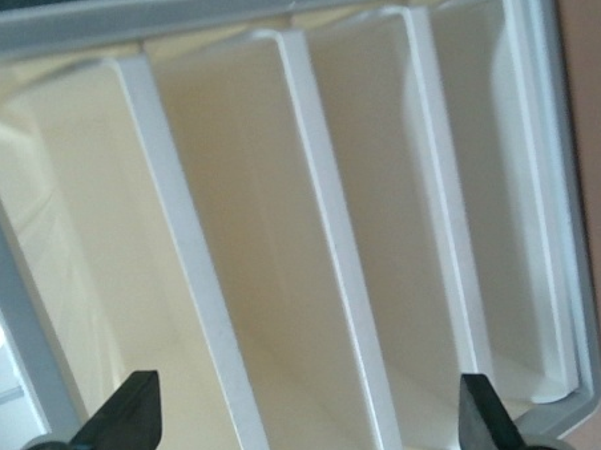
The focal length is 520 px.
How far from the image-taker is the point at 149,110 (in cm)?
20.0

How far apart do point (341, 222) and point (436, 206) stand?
0.218 ft

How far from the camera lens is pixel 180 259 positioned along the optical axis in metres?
0.21

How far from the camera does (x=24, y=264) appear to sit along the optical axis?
0.19 m

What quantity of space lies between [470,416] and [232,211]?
0.14m

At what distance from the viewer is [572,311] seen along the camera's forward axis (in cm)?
30.9

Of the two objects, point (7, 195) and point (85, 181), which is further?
point (85, 181)

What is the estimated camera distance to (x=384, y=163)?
26.5cm

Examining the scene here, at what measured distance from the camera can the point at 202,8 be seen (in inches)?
7.85

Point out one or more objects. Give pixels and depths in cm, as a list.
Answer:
- uppermost drawer (60, 228): 23.3 cm

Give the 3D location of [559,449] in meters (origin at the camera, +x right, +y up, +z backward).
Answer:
(0.054, -0.047, -0.104)

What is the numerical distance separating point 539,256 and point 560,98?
9.6cm

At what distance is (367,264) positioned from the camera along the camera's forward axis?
267mm

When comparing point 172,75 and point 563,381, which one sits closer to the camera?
point 172,75

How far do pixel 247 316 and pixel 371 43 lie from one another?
5.83 inches

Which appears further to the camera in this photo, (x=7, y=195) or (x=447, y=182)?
(x=447, y=182)

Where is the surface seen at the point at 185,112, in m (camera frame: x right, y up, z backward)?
(-0.049, 0.049, -0.226)

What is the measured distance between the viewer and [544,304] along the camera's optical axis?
0.31m
